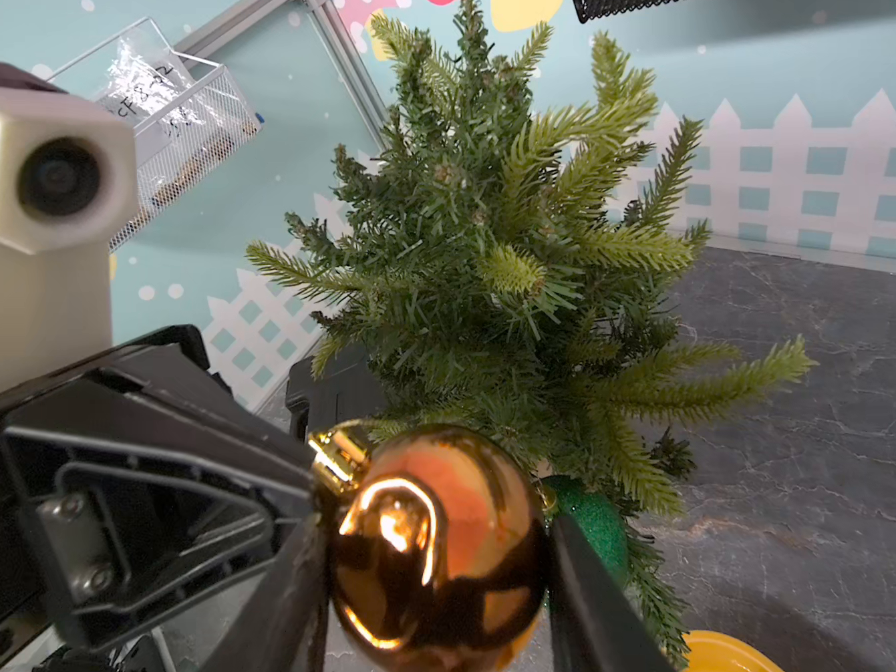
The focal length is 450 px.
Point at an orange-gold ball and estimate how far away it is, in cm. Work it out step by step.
Position in the image: (441, 534)
Endpoints: (345, 511), (539, 606)
Size in the image = sqrt((539 - 345)**2 + (606 - 511)**2) = 216 px
Actual size ~ 3.7 cm
Depth = focal length * actual size / size in the image = 450 * 3.7 / 216 = 7.7 cm
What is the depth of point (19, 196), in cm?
10.5
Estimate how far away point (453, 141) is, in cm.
22.2
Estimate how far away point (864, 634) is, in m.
0.302
